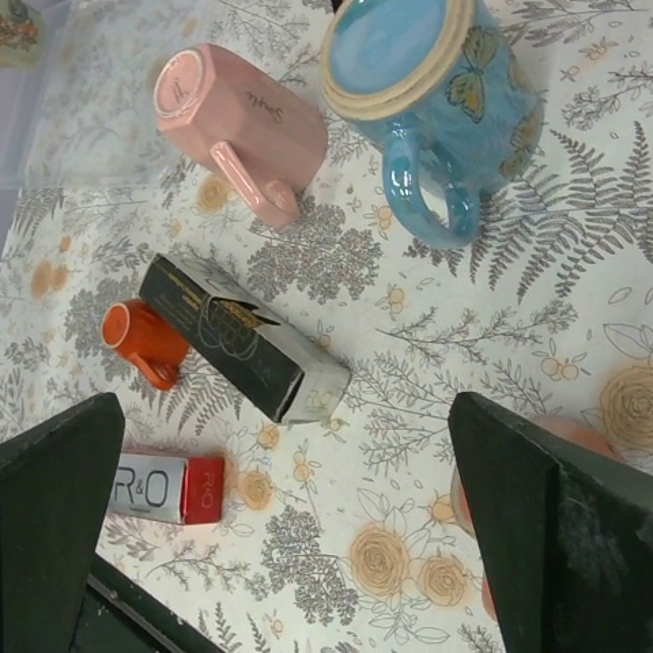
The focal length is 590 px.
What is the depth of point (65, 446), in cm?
11.3
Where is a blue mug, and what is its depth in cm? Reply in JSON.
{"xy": [425, 78], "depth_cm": 26.2}
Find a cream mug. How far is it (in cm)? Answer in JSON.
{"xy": [0, 34], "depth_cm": 63.7}
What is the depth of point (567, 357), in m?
0.310
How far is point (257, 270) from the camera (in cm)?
46.3
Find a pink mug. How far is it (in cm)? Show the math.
Location: (237, 121)
Opposite edges: (170, 61), (309, 181)
Span in the image = sqrt((309 - 170)**2 + (181 - 61)**2) = 184 px
Physical span ~ 12.6 cm
Distance = focal length * physical span / span in the image = 590 * 12.6 / 184 = 40.4 cm
